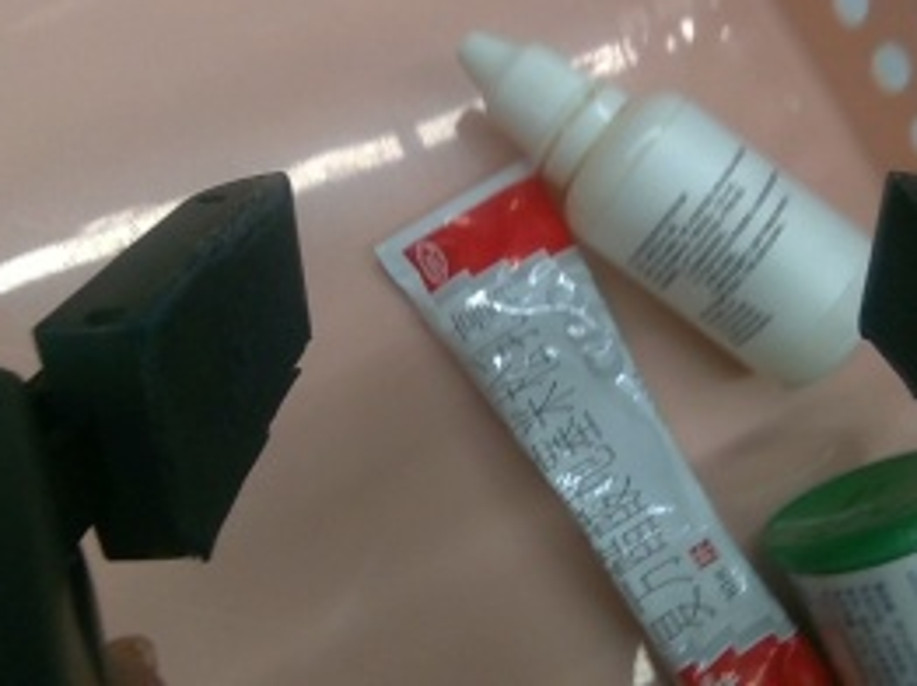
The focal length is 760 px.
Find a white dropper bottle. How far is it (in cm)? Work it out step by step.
Pixel: (680, 218)
Endpoints: (467, 44), (855, 337)
Span in the image = sqrt((855 - 467)**2 + (337 - 44)**2) = 486 px
True span ~ 8.2 cm
Depth = focal length * true span / span in the image = 760 * 8.2 / 486 = 12.8 cm
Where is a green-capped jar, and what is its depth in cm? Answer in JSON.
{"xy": [894, 533], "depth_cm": 10.9}
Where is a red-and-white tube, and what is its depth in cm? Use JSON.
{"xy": [575, 411], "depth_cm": 12.7}
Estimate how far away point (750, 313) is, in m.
0.125
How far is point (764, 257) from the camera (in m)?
0.121
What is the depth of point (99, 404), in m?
0.065
